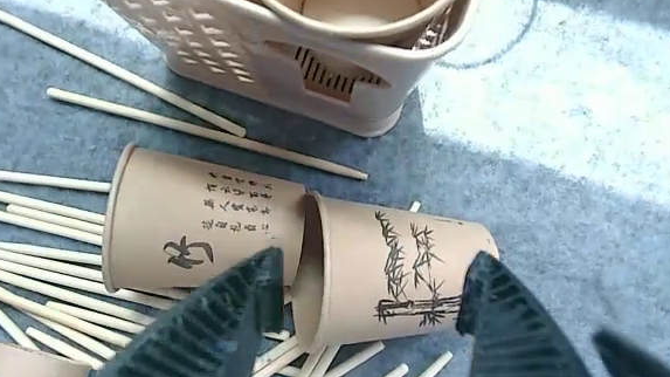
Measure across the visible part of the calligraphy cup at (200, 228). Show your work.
Actual size: about 8.6 cm
Edge pixels: (107, 215), (301, 243)
Apparent size = sqrt((301 - 107)^2 + (243 - 215)^2) = 196 px
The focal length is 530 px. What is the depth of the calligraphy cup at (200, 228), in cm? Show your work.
Depth = focal length * actual size / apparent size = 530 * 8.6 / 196 = 23.3 cm
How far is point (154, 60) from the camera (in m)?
0.311
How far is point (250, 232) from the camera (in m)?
0.241
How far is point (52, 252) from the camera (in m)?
0.295
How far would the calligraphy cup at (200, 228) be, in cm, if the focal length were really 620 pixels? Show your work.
Depth = focal length * actual size / apparent size = 620 * 8.6 / 196 = 27.2 cm
